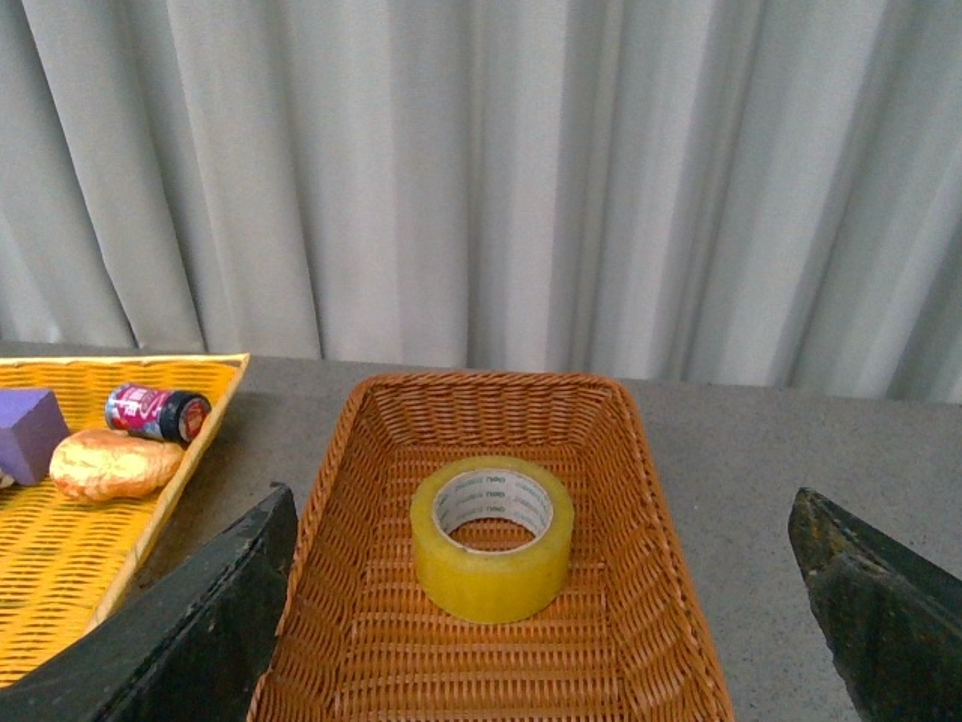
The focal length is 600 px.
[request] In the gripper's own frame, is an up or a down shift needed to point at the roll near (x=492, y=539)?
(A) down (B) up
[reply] (A) down
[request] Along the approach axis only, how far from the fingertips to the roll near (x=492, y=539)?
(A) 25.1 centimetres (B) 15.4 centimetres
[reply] (A) 25.1 centimetres
